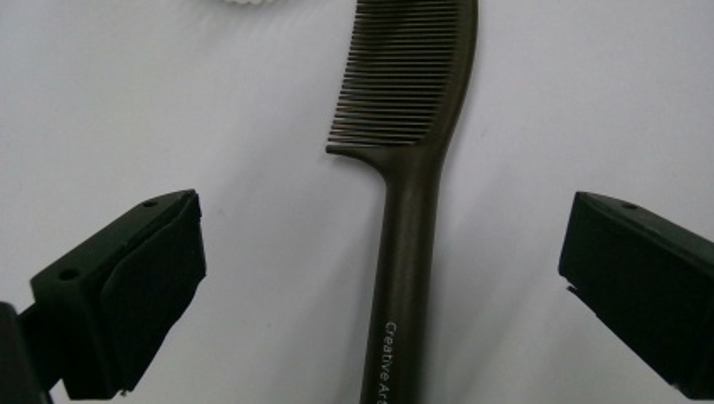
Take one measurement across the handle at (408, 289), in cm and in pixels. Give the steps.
Real size ≈ 1.8 cm
Edges: (376, 286), (428, 291)
Size in pixels = sqrt((428 - 376)^2 + (291 - 286)^2) = 52 px
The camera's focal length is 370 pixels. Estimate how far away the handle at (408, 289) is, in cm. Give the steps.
Distance from the camera = focal length * real size / size in pixels = 370 * 1.8 / 52 = 12.8 cm
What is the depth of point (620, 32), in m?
0.145
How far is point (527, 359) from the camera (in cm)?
12.6
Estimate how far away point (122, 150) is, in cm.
16.6
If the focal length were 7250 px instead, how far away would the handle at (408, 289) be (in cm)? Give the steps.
Distance from the camera = focal length * real size / size in pixels = 7250 * 1.8 / 52 = 251.0 cm
